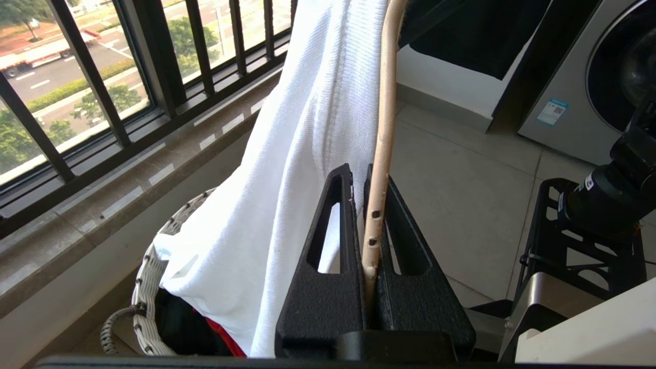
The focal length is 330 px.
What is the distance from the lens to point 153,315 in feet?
1.392

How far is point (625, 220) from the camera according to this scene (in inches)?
16.67

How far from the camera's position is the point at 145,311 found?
424mm

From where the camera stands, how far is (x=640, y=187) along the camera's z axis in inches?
15.29

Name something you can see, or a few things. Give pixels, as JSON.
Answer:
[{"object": "washing machine", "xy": [590, 76]}]

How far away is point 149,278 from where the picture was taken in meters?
0.448
